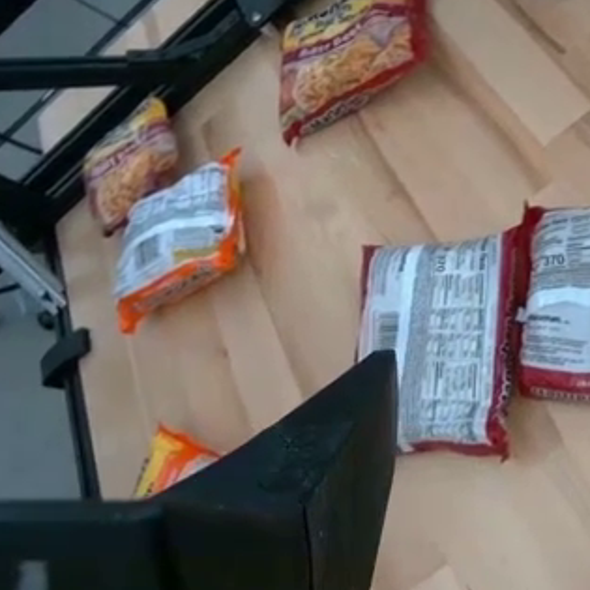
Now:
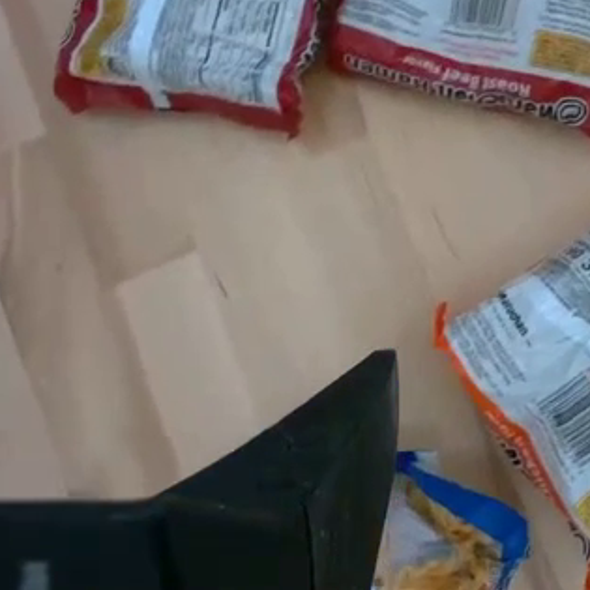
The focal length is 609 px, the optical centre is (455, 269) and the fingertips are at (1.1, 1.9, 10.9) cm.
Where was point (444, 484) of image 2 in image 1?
out of view
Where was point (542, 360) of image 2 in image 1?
out of view
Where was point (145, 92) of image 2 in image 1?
[396, 446]
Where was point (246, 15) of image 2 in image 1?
[455, 379]
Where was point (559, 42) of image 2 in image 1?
out of view
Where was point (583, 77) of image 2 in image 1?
out of view
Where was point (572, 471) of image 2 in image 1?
out of view
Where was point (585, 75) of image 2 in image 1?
out of view
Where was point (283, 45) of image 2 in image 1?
[485, 394]
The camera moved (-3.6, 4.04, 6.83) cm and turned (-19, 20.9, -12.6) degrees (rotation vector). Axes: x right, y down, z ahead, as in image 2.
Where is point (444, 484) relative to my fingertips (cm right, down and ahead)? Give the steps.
Same point in image 1: out of view, so can't triangulate
Depth by eye ~ 24.2 cm
Right of the camera = (x - centre x) * depth / focal length = (444 - 455) * 24.2 / 609 = -0.4 cm
Down from the camera = (y - centre y) * depth / focal length = (484 - 269) * 24.2 / 609 = 8.5 cm
Offset = (right, down, depth) - fingertips = (-0.4, 8.5, 24.2) - (1.1, 1.9, 10.9) = (-1.5, 6.6, 13.3) cm
Would the fingertips close on that exact spot? no
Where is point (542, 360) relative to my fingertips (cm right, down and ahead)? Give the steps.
Same point in image 1: out of view, so can't triangulate
Depth by eye ~ 22.8 cm
Right of the camera = (x - centre x) * depth / focal length = (542 - 455) * 22.8 / 609 = 3.3 cm
Down from the camera = (y - centre y) * depth / focal length = (360 - 269) * 22.8 / 609 = 3.4 cm
Offset = (right, down, depth) - fingertips = (3.3, 3.4, 22.8) - (1.1, 1.9, 10.9) = (2.2, 1.5, 11.9) cm
Would the fingertips close on that exact spot? no
